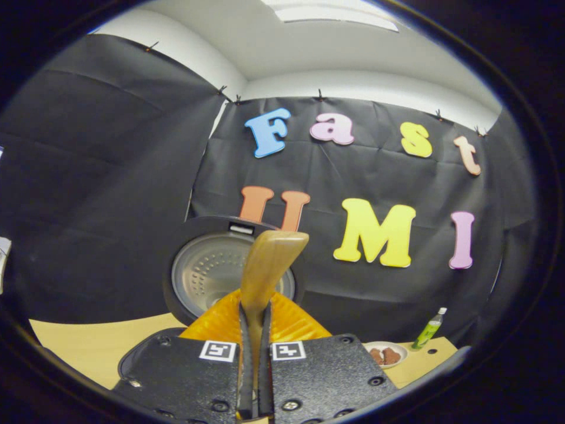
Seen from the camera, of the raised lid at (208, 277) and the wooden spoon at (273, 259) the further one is the raised lid.
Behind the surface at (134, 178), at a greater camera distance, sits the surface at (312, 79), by 41.0 in.
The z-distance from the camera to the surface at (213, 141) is 38.7 in.
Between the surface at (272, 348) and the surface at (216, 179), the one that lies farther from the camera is the surface at (216, 179).
